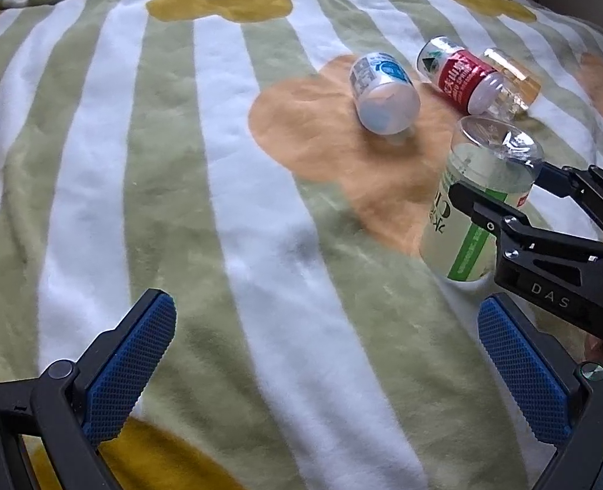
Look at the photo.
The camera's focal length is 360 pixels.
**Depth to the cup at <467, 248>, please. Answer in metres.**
roughly 0.222 m

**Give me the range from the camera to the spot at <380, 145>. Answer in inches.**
roughly 12.9 in

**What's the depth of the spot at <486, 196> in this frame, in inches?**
roughly 7.3 in

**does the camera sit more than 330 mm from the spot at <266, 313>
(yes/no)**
no

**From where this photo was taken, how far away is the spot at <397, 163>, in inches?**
roughly 12.3 in

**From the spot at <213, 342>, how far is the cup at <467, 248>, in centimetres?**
roughly 16.9 cm

